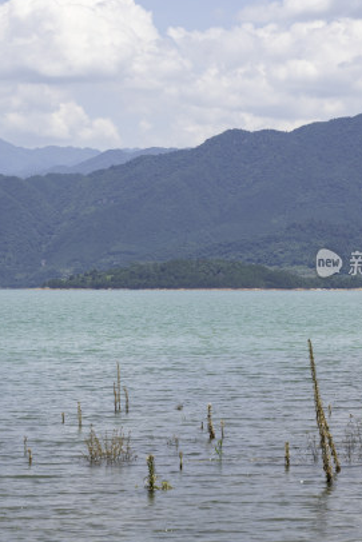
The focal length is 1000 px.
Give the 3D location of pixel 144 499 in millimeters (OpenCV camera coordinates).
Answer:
(-936, 5947, 25850)

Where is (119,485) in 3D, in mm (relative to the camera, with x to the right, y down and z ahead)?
(-1719, 6005, 27874)

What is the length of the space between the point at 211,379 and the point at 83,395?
1032cm

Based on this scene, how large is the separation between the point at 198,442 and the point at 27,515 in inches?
500

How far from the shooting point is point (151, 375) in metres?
62.3

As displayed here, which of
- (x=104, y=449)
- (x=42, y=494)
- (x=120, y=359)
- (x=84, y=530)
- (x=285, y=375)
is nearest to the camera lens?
(x=84, y=530)

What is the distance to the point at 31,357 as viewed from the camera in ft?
258

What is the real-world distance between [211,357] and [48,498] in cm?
5095

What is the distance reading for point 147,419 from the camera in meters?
42.0

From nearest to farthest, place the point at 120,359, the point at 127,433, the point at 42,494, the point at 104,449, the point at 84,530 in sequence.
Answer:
the point at 84,530
the point at 42,494
the point at 104,449
the point at 127,433
the point at 120,359

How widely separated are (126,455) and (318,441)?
750 centimetres

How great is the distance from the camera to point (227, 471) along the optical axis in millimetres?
29953

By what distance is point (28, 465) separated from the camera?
30844 millimetres

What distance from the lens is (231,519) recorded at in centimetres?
2346

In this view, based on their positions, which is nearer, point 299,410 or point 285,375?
point 299,410

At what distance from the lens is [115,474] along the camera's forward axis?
2958 cm

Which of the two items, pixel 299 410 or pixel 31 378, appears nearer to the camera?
pixel 299 410

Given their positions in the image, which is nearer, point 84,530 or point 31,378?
point 84,530

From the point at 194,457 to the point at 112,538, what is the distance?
37.5 ft

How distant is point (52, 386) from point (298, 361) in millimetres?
22867

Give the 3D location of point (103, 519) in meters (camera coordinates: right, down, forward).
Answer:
(-1.82, 5.85, 23.37)

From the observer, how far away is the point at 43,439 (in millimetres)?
36343

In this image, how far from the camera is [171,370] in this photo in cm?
6580
